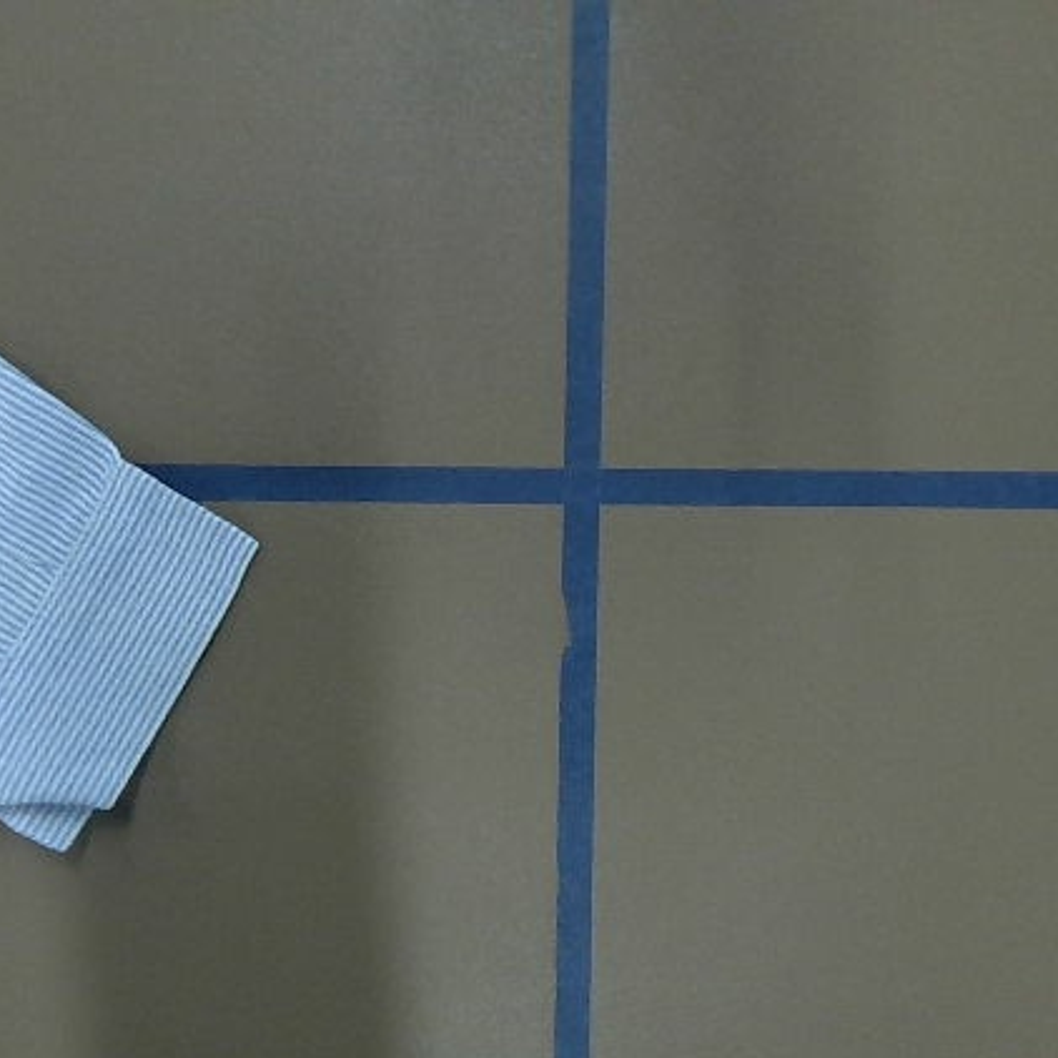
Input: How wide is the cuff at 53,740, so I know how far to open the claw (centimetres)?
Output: around 4.4 cm
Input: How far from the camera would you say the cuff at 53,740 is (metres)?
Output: around 0.314 m
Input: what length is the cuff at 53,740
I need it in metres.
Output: around 0.100 m
